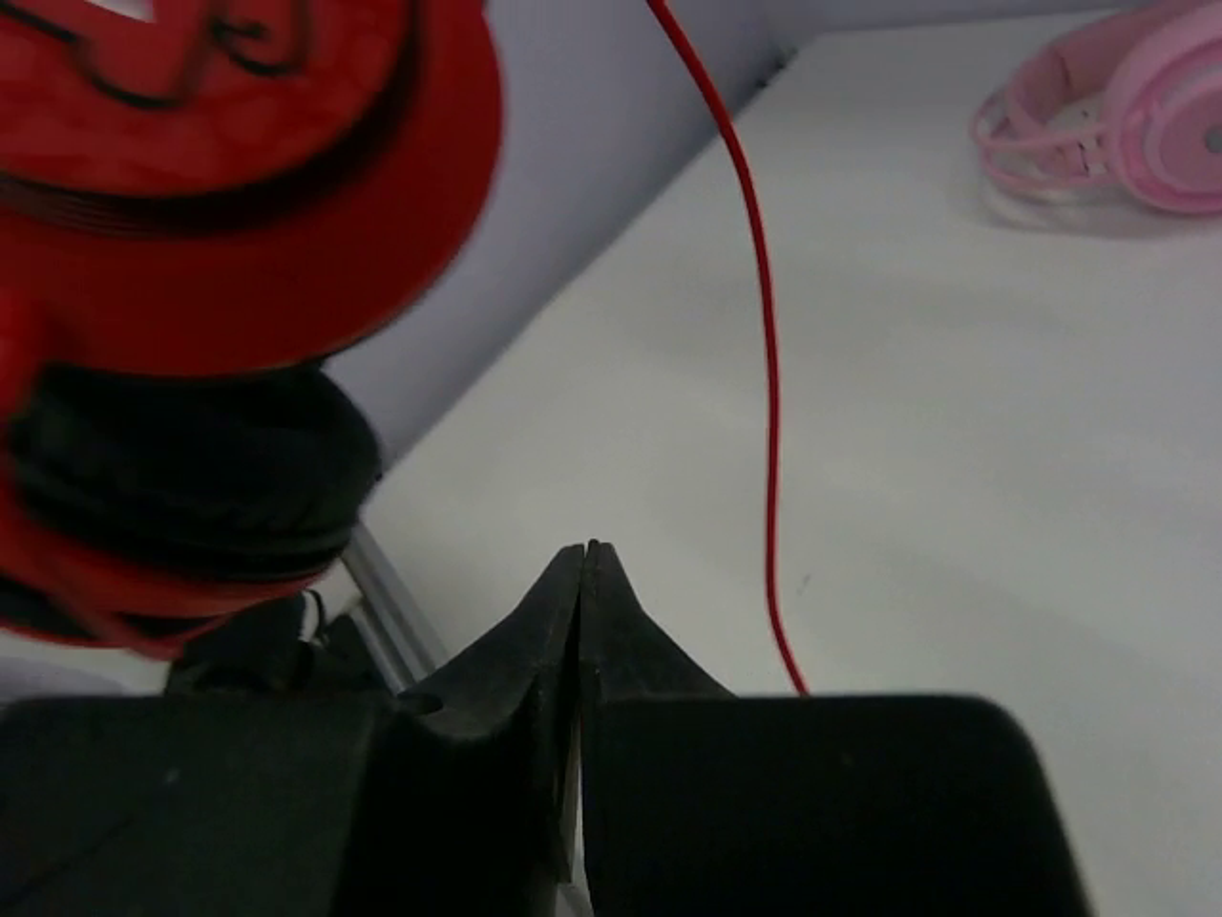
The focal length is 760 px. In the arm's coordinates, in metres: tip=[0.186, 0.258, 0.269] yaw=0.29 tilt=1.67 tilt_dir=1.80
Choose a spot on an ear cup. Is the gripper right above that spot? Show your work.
Ear cup: at (231, 482)
Spot straight below the gripper: (921, 903)
Offset right in the image ≈ -0.036 m
Offset up in the image ≈ -0.006 m, after correcting for the viewing angle (in raw pixels, the point is above the landing spot)
Image right, in the arm's axes = (cos(yaw), sin(yaw)) = (cos(0.29), sin(0.29)) = (0.958, 0.286)
Image up, in the arm's axes = (-sin(yaw), cos(yaw)) = (-0.286, 0.958)
Move = offset right × image right + offset up × image up = -0.036 × (0.958, 0.286) + (-0.006) × (-0.286, 0.958) = (-0.033, -0.016) m
Target = tip + move = (0.186, 0.258) + (-0.033, -0.016) = (0.153, 0.242) m
Length of the move = √((-0.033)² + (-0.016)²) = 0.037 m
Lined up (within 0.02 m)? 0.037 ≥ 0.02, so no
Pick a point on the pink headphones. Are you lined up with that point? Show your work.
Pink headphones: at (1152, 58)
Spot straight below the gripper: (921, 903)
Offset right in the image ≈ 0.244 m
Offset up in the image ≈ 0.318 m
Image right, in the arm's axes = (cos(yaw), sin(yaw)) = (cos(0.29), sin(0.29)) = (0.958, 0.286)
Image up, in the arm's axes = (-sin(yaw), cos(yaw)) = (-0.286, 0.958)
Move = offset right × image right + offset up × image up = 0.244 × (0.958, 0.286) + 0.318 × (-0.286, 0.958) = (0.143, 0.374) m
Target = tip + move = (0.186, 0.258) + (0.143, 0.374) = (0.329, 0.632) m
Length of the move = √(0.143² + 0.374²) = 0.400 m
Lined up (within 0.02 m)? 0.400 ≥ 0.02, so no
